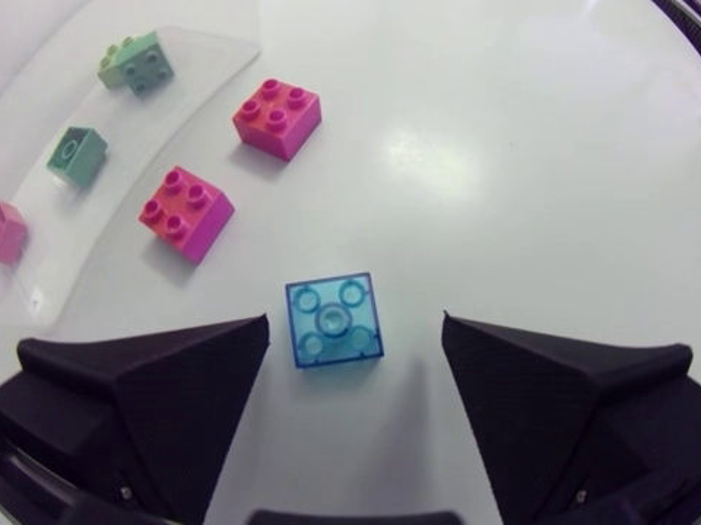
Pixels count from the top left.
Query: need width of the translucent blue brick at (x=330, y=304)
Result: 1.2 inches
Query: Give the depth of the translucent blue brick at (x=330, y=304) relative to the camera.
Result: 4.6 inches
